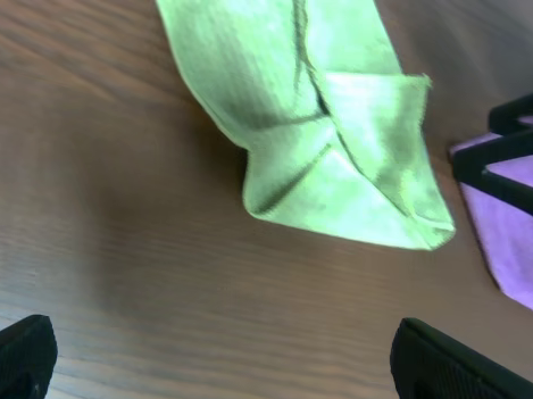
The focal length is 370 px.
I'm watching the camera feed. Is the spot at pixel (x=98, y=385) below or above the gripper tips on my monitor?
below
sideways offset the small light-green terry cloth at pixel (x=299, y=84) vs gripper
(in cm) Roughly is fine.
right: 6 centimetres
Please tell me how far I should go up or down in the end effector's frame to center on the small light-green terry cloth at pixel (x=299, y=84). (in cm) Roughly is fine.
up: 3 centimetres
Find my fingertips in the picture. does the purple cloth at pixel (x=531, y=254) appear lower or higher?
higher
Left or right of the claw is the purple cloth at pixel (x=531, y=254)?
right
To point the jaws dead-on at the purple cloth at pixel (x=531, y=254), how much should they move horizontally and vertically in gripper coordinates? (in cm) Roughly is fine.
right: 28 centimetres, then down: 11 centimetres
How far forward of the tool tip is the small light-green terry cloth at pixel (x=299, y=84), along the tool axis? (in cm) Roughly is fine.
roughly 22 centimetres
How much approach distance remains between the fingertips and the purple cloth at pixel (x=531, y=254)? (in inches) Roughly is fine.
roughly 8 inches
